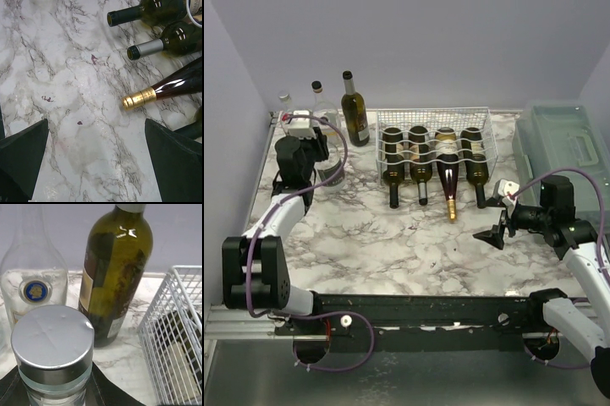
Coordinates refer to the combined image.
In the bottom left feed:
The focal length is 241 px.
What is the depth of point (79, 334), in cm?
9.8
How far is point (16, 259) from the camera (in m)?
0.269
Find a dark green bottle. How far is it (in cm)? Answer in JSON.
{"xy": [115, 259], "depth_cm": 25.7}
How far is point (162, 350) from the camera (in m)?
0.342
